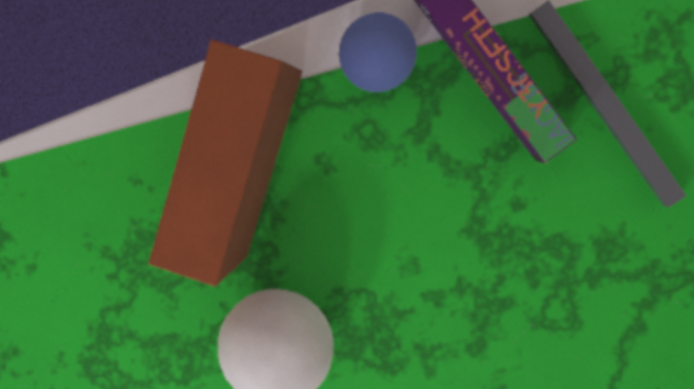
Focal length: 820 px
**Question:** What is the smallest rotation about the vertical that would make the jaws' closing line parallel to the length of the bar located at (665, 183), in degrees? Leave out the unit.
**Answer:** 54

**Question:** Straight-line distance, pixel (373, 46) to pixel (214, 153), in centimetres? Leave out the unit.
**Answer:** 10.4

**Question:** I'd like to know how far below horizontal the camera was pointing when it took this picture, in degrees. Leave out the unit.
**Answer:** 84

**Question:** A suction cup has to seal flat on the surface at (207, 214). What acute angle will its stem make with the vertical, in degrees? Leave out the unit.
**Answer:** 0

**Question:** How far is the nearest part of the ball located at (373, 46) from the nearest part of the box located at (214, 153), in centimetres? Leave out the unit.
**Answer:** 2.3

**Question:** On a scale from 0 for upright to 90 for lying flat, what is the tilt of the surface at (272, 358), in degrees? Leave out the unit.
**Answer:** 83

